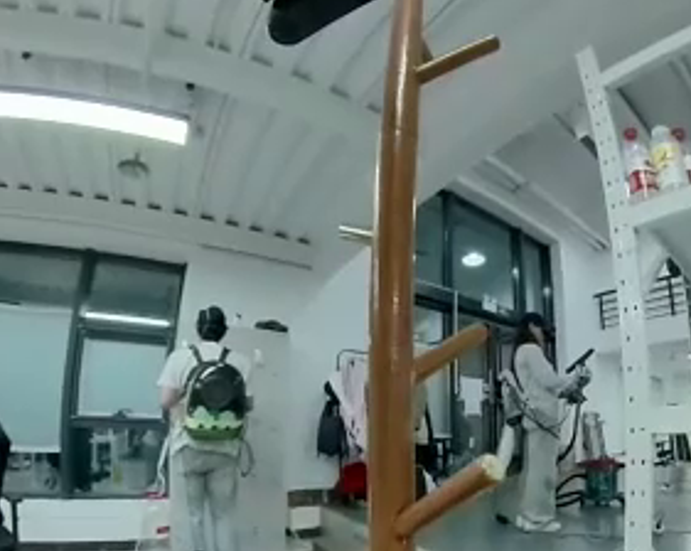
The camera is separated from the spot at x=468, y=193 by 18.9 ft.
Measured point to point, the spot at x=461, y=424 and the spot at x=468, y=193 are 11.6 ft apart.
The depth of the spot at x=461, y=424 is 14.9 ft.
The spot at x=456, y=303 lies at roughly 16.6 ft from the camera.
